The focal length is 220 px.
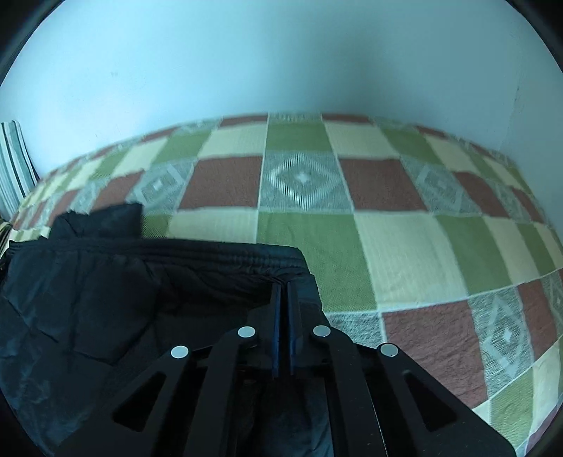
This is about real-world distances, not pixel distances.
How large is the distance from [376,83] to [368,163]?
24.7 centimetres

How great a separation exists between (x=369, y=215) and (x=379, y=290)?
8.6 cm

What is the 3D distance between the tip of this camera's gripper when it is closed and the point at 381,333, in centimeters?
8.5

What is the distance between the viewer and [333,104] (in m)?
0.390

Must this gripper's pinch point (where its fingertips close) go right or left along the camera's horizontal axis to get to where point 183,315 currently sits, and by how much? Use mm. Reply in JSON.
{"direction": "left", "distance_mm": 80}

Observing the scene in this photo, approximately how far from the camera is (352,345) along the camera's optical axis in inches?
2.60

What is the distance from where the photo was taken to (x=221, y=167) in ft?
0.911

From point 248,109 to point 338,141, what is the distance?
22.7 cm

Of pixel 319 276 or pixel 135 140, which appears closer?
pixel 319 276

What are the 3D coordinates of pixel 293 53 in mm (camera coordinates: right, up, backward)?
(19, 366, -316)

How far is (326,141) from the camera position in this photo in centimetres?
31.1

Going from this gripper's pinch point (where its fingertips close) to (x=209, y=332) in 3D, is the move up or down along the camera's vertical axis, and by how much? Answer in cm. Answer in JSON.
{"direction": "down", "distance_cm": 3.5}

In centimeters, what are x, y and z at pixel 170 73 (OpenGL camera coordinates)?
(-25.9, 36.9, -33.3)

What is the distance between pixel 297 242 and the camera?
199mm

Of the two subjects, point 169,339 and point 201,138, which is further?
point 201,138

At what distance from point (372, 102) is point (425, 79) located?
0.158 meters

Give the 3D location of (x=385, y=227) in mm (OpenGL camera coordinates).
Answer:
(106, 8, -205)

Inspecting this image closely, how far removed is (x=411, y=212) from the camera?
21.7 cm

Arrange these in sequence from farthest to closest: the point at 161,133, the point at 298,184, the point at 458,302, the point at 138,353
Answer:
the point at 161,133 → the point at 298,184 → the point at 458,302 → the point at 138,353

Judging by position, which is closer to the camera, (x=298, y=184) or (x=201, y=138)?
(x=298, y=184)

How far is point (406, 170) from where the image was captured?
0.872ft

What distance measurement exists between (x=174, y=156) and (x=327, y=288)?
1.042 feet

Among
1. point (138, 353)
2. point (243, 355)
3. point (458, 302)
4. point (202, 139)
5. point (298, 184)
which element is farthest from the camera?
point (202, 139)

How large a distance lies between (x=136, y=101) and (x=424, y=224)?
2.134ft

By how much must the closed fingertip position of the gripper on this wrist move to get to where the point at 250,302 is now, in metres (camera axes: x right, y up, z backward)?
(-0.025, -0.012, -0.019)

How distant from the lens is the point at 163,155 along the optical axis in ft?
1.051

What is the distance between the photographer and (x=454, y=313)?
0.458 feet
